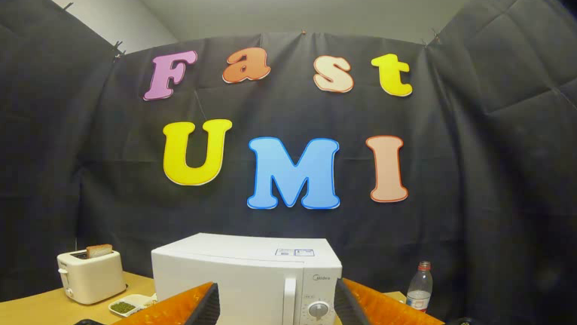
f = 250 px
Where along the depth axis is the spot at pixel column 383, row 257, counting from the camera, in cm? about 80.6 centimetres
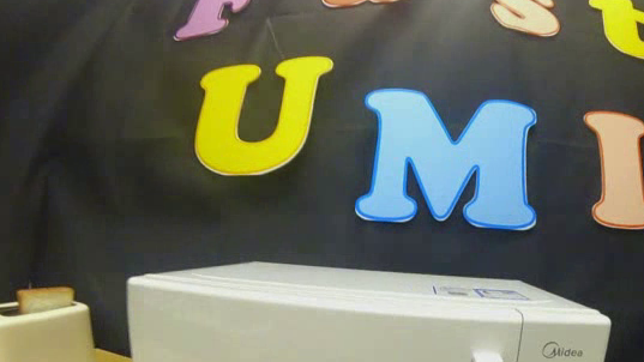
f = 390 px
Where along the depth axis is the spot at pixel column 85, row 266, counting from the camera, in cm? about 82.3 centimetres
